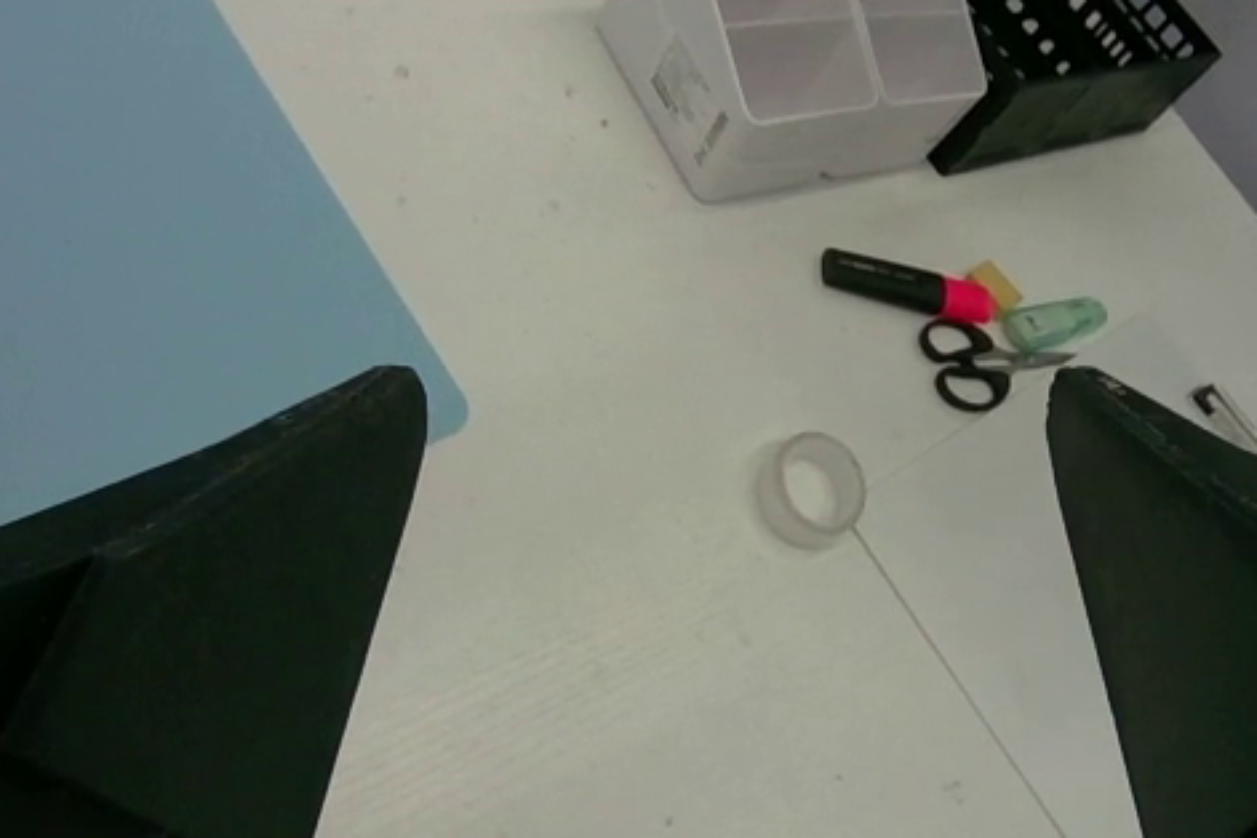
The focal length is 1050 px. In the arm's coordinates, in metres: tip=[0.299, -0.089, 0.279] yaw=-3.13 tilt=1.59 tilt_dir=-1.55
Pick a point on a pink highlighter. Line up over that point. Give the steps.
Pink highlighter: at (876, 278)
Going straight down, the gripper lands at: (398, 828)
Offset right in the picture ≈ 0.192 m
Offset up in the picture ≈ 0.293 m
Picture right, in the arm's axes = (cos(yaw), sin(yaw)) = (cos(-3.13), sin(-3.13)) = (-1.000, -0.012)
Picture up, in the arm's axes = (-sin(yaw), cos(yaw)) = (0.012, -1.000)
Move = offset right × picture right + offset up × picture up = 0.192 × (-1.000, -0.012) + 0.293 × (0.012, -1.000) = (-0.188, -0.295) m
Target = tip + move = (0.299, -0.089) + (-0.188, -0.295) = (0.111, -0.384) m
Length of the move = √((-0.188)² + (-0.295)²) = 0.350 m
Already lined up (within 0.02 m)? 0.350 ≥ 0.02, so no
